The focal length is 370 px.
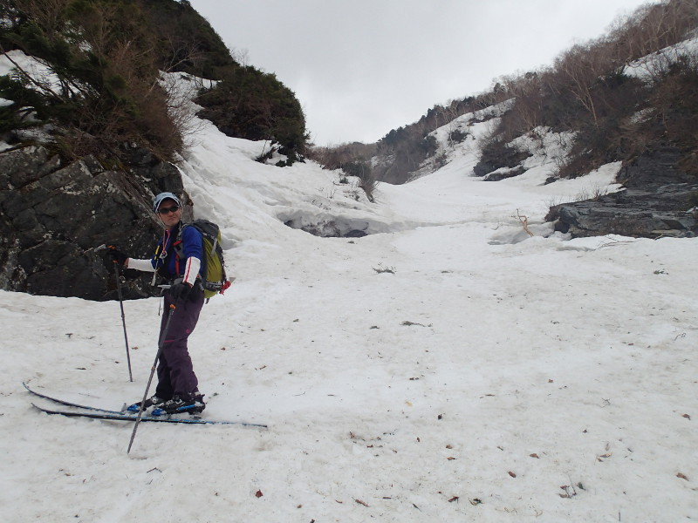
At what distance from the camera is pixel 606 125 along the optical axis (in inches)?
1049

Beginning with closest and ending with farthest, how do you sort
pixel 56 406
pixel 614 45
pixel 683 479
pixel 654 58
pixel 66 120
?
pixel 683 479 → pixel 56 406 → pixel 66 120 → pixel 654 58 → pixel 614 45

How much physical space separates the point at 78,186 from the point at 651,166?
24.8 metres

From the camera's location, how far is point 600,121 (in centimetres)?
2808

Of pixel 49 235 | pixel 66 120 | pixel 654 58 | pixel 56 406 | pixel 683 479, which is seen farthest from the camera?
pixel 654 58

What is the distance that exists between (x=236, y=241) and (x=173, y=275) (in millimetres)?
7328

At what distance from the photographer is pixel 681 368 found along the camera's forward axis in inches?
185

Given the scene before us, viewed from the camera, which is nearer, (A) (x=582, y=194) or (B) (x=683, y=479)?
(B) (x=683, y=479)

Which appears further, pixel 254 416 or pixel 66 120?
pixel 66 120

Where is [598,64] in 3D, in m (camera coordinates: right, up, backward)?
(22.46, 17.82, -33.06)

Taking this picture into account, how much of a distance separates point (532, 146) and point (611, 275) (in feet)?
109

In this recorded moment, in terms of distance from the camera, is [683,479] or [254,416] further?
[254,416]

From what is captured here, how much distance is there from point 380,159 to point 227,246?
2847 inches

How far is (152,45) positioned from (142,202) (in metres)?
10.2

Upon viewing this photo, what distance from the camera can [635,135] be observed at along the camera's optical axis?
22891 mm

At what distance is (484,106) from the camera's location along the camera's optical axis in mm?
67438

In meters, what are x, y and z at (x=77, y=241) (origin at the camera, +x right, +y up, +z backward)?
(-5.06, 0.38, -6.82)

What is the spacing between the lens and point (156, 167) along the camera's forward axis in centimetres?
942

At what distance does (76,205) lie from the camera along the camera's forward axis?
6.88 meters

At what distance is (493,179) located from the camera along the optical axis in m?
36.2

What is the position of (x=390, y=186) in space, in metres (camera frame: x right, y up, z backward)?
(2.99, 5.45, -26.48)

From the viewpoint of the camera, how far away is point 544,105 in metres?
39.9

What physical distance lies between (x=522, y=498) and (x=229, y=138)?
66.0 feet
